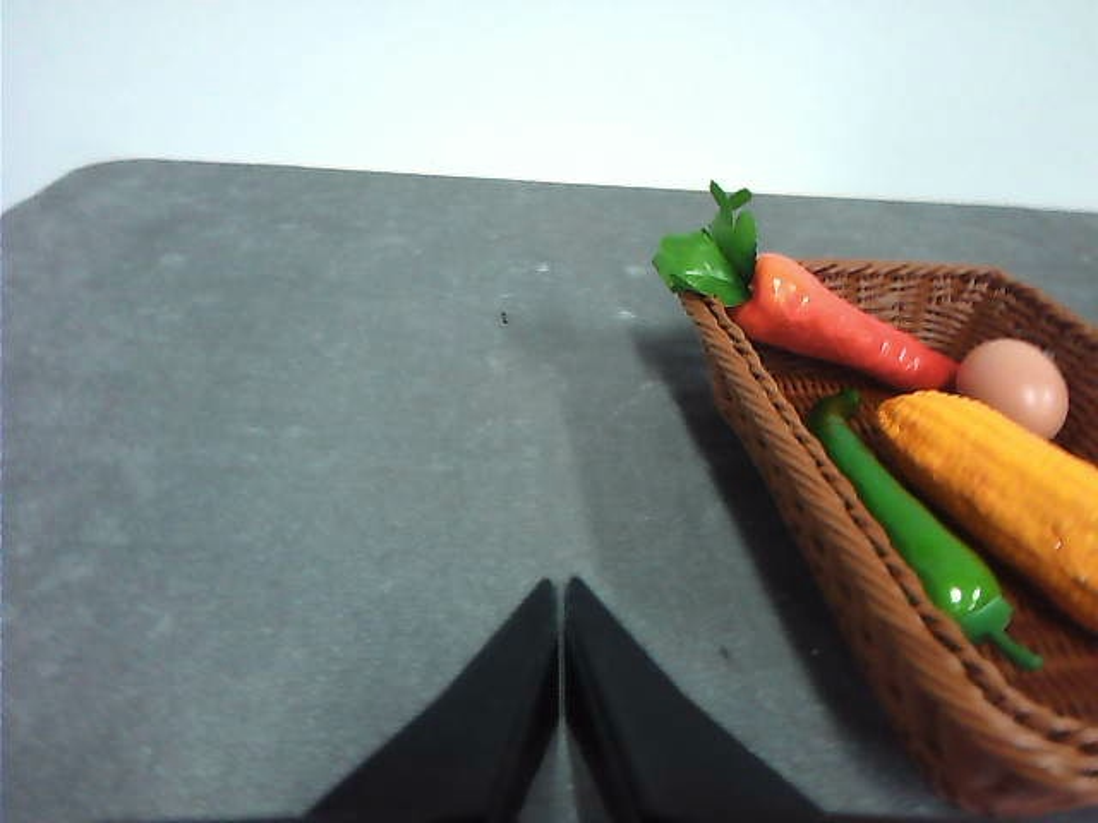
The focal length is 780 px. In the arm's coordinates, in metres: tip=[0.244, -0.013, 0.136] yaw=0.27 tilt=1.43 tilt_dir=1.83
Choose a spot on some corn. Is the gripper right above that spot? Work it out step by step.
Corn: at (1006, 479)
Where the gripper would land: below the image
Gap right in the image ≈ 0.165 m
Gap up in the image ≈ 0.145 m
Image right, in the arm's axes = (cos(yaw), sin(yaw)) = (cos(0.27), sin(0.27)) = (0.964, 0.267)
Image up, in the arm's axes = (-sin(yaw), cos(yaw)) = (-0.267, 0.964)
Move = gap right × image right + gap up × image up = 0.165 × (0.964, 0.267) + 0.145 × (-0.267, 0.964) = (0.120, 0.184) m
New position = tip + move = (0.244, -0.013) + (0.120, 0.184) = (0.364, 0.171) m
Length of the move = √(0.120² + 0.184²) = 0.220 m
Lined up (within 0.02 m)? 0.220 ≥ 0.02, so no
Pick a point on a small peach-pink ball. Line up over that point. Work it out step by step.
Small peach-pink ball: at (1016, 381)
Where the gripper would land: below the image
Gap right in the image ≈ 0.210 m
Gap up in the image ≈ 0.225 m
Image right, in the arm's axes = (cos(yaw), sin(yaw)) = (cos(0.27), sin(0.27)) = (0.964, 0.267)
Image up, in the arm's axes = (-sin(yaw), cos(yaw)) = (-0.267, 0.964)
Move = gap right × image right + gap up × image up = 0.210 × (0.964, 0.267) + 0.225 × (-0.267, 0.964) = (0.142, 0.273) m
New position = tip + move = (0.244, -0.013) + (0.142, 0.273) = (0.386, 0.260) m
Length of the move = √(0.142² + 0.273²) = 0.308 m
Lined up to begin with (within 0.02 m)? 0.308 ≥ 0.02, so no
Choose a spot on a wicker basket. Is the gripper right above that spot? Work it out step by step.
Wicker basket: at (858, 549)
Where the gripper would land: below the image
Gap right in the image ≈ 0.088 m
Gap up in the image ≈ 0.087 m
Image right, in the arm's axes = (cos(yaw), sin(yaw)) = (cos(0.27), sin(0.27)) = (0.964, 0.267)
Image up, in the arm's axes = (-sin(yaw), cos(yaw)) = (-0.267, 0.964)
Move = gap right × image right + gap up × image up = 0.088 × (0.964, 0.267) + 0.087 × (-0.267, 0.964) = (0.062, 0.107) m
New position = tip + move = (0.244, -0.013) + (0.062, 0.107) = (0.306, 0.094) m
Length of the move = √(0.062² + 0.107²) = 0.124 m
Lined up (within 0.02 m)? 0.124 ≥ 0.02, so no
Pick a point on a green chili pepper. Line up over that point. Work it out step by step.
Green chili pepper: at (911, 525)
Where the gripper would land: below the image
Gap right in the image ≈ 0.125 m
Gap up in the image ≈ 0.124 m
Image right, in the arm's axes = (cos(yaw), sin(yaw)) = (cos(0.27), sin(0.27)) = (0.964, 0.267)
Image up, in the arm's axes = (-sin(yaw), cos(yaw)) = (-0.267, 0.964)
Move = gap right × image right + gap up × image up = 0.125 × (0.964, 0.267) + 0.124 × (-0.267, 0.964) = (0.087, 0.153) m
New position = tip + move = (0.244, -0.013) + (0.087, 0.153) = (0.331, 0.140) m
Length of the move = √(0.087² + 0.153²) = 0.176 m
Lined up to begin with (within 0.02 m)? 0.176 ≥ 0.02, so no
